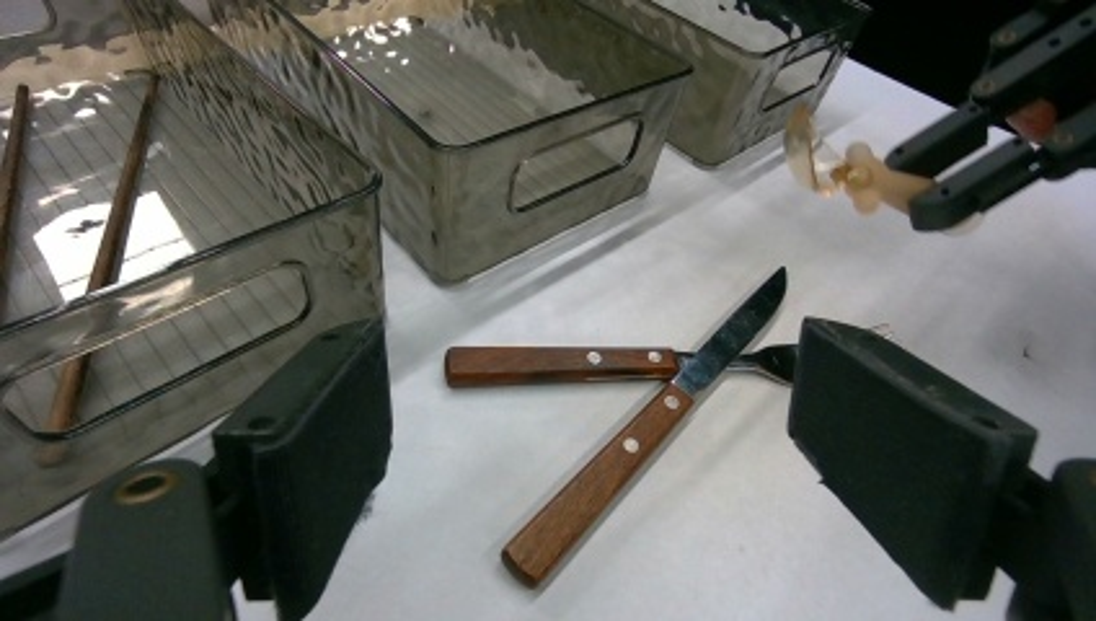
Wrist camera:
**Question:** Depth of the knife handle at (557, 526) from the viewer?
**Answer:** about 19.0 cm

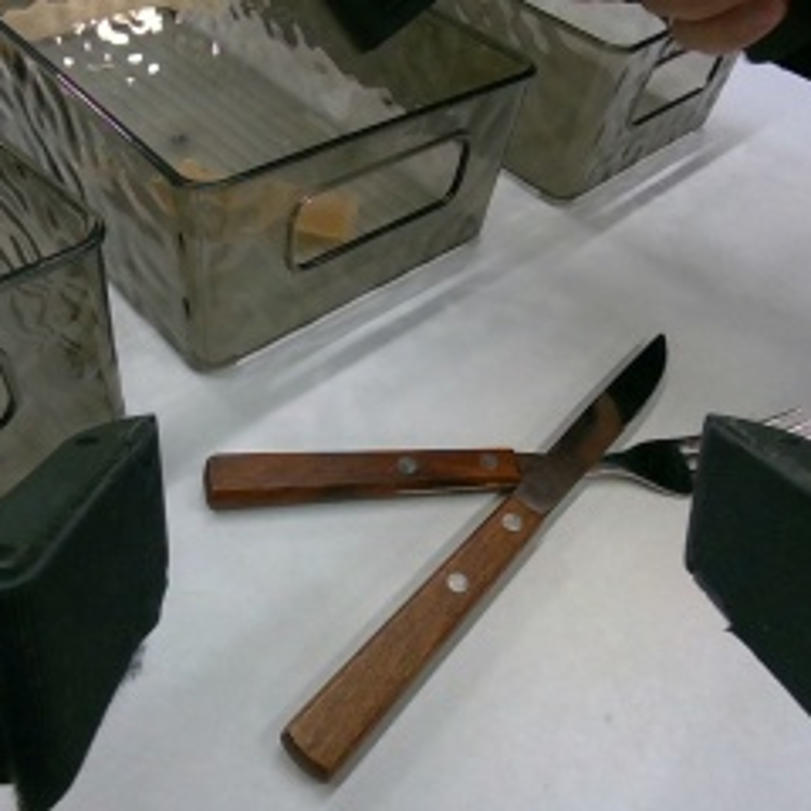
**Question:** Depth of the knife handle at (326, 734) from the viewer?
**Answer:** about 17.6 cm

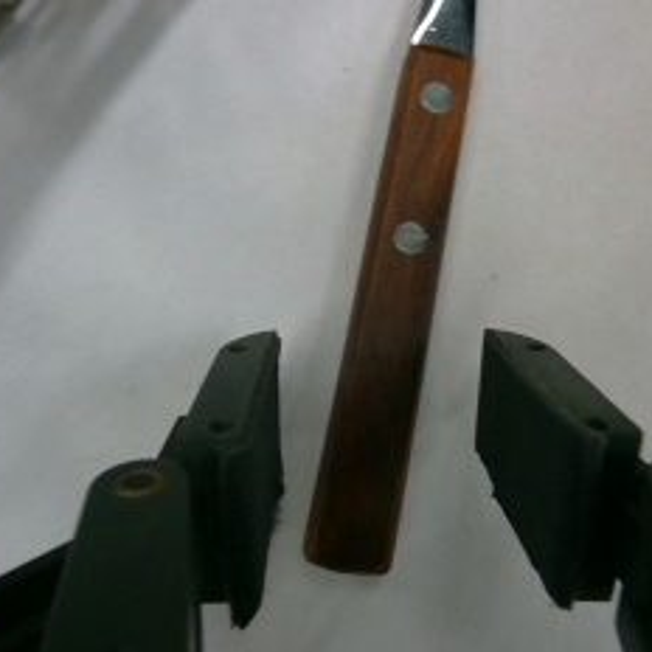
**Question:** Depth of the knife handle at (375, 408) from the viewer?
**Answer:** about 11.5 cm

